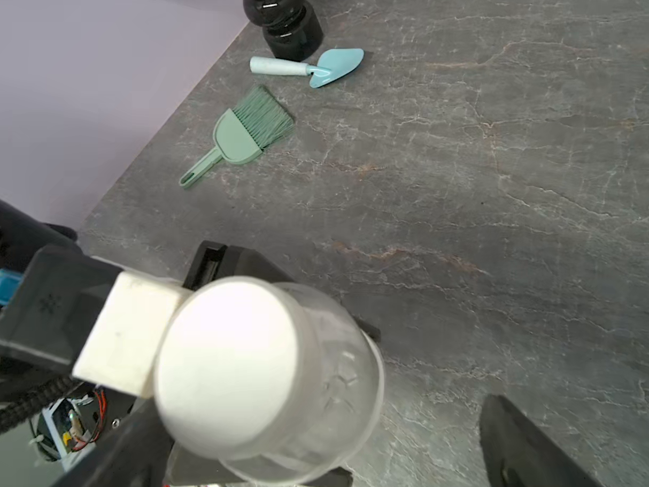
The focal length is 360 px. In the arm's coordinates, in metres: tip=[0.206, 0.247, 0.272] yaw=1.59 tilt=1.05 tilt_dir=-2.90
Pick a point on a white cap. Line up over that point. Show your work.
White cap: at (229, 364)
Going straight down, the gripper lands at: (364, 427)
Gap right in the image ≈ -0.018 m
Gap up in the image ≈ 0.010 m
Image right, in the arm's axes = (cos(yaw), sin(yaw)) = (cos(1.59), sin(1.59)) = (-0.019, 1.000)
Image up, in the arm's axes = (-sin(yaw), cos(yaw)) = (-1.000, -0.019)
Move = gap right × image right + gap up × image up = -0.018 × (-0.019, 1.000) + 0.010 × (-1.000, -0.019) = (-0.010, -0.018) m
New position = tip + move = (0.206, 0.247) + (-0.010, -0.018) = (0.196, 0.229) m
Length of the move = √((-0.010)² + (-0.018)²) = 0.021 m
Lined up already (within 0.02 m)? 0.021 ≥ 0.02, so no
